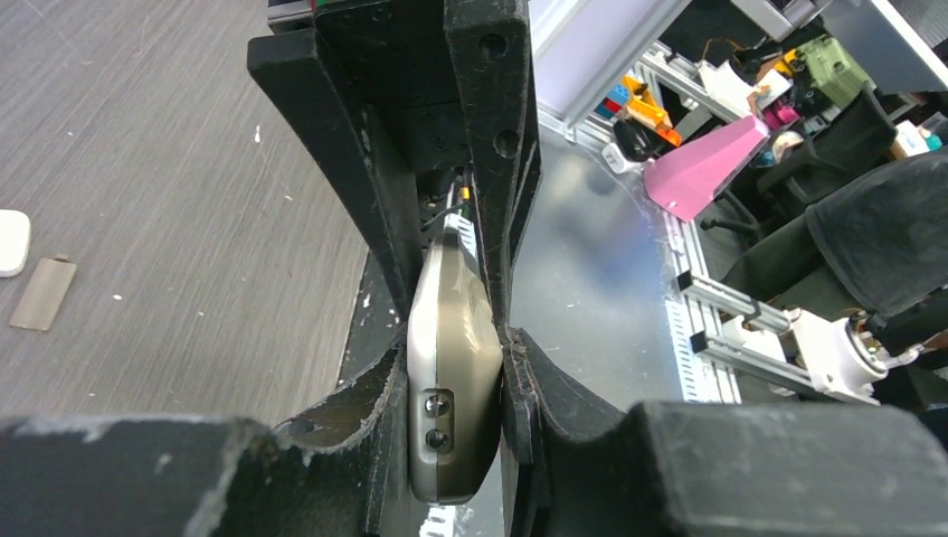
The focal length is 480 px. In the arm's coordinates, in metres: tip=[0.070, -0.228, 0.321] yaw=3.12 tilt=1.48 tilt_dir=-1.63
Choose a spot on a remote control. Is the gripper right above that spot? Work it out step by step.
Remote control: at (448, 302)
Going straight down, the gripper lands at: (282, 493)
Gap right in the picture ≈ -0.021 m (as if seen from straight overhead; perspective puts the point's pixel right of the landing spot)
Gap up in the picture ≈ -0.013 m (as if seen from straight overhead; perspective puts the point's pixel above the landing spot)
Picture right, in the arm's axes = (cos(yaw), sin(yaw)) = (cos(3.12), sin(3.12)) = (-1.000, 0.022)
Picture up, in the arm's axes = (-sin(yaw), cos(yaw)) = (-0.022, -1.000)
Move = gap right · picture right + gap up · picture up = -0.021 · (-1.000, 0.022) + (-0.013) · (-0.022, -1.000) = (0.021, 0.013) m
New position = tip + move = (0.070, -0.228) + (0.021, 0.013) = (0.091, -0.215) m
Distance to move = √(0.021² + 0.013²) = 0.025 m
Lined up (within 0.02 m)? 0.025 ≥ 0.02, so no
